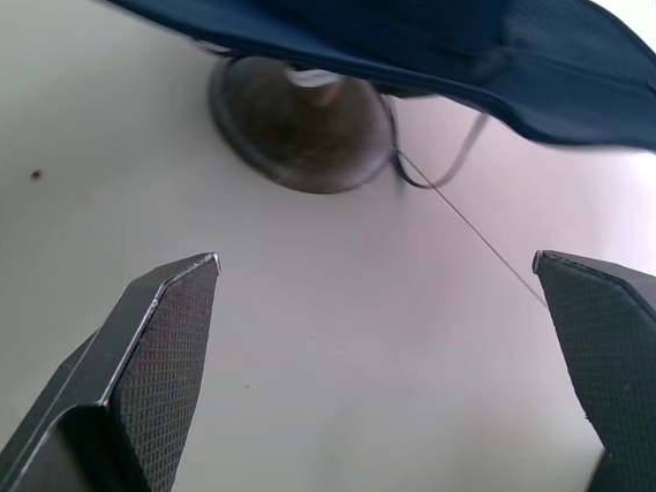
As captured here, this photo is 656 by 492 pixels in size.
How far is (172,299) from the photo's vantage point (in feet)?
0.248

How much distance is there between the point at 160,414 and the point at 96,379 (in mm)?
14

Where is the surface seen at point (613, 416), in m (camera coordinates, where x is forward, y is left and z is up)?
(0.077, -0.048, -0.028)

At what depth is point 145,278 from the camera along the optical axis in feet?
0.264

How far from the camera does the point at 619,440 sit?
7.6 centimetres

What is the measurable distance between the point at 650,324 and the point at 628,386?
0.011m

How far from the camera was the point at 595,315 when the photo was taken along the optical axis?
8.4cm

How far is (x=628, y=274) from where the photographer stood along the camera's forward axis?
0.080m

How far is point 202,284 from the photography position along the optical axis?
92mm

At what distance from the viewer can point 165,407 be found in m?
0.071

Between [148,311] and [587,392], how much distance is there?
7.9 cm

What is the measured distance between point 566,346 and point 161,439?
0.079 m

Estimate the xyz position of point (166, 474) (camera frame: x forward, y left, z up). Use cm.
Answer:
(7.0, 2.5, -3.6)

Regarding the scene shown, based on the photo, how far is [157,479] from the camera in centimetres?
6.7

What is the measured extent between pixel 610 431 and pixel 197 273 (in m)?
0.079

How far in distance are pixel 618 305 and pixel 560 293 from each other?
19mm

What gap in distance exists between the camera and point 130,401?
0.060 m

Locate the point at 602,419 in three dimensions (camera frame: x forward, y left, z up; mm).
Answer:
(81, -48, -30)
